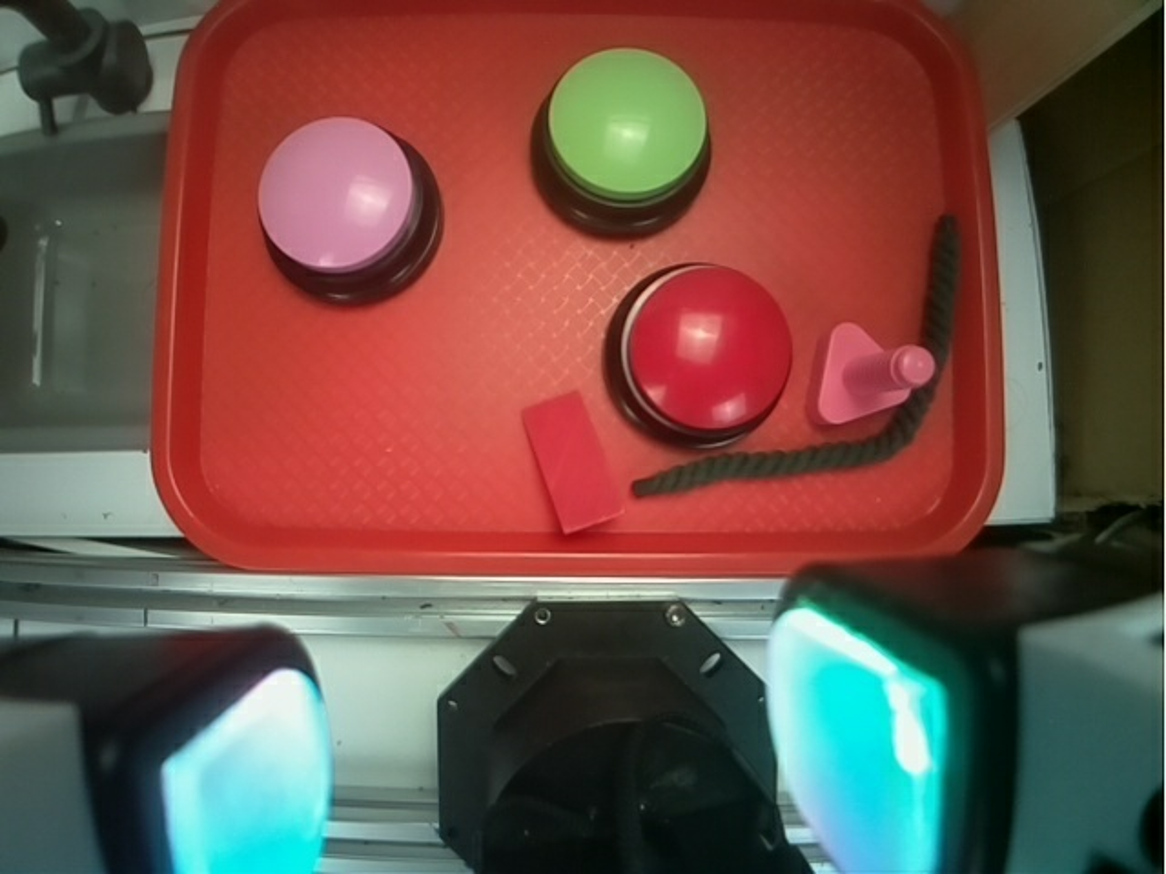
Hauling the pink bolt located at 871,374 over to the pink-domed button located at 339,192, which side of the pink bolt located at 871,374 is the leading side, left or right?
left
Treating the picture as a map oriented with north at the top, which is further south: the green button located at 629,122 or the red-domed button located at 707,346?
the red-domed button
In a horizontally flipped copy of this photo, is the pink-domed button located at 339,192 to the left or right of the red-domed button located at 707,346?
right
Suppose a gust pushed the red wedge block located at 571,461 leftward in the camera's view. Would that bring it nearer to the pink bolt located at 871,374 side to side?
no
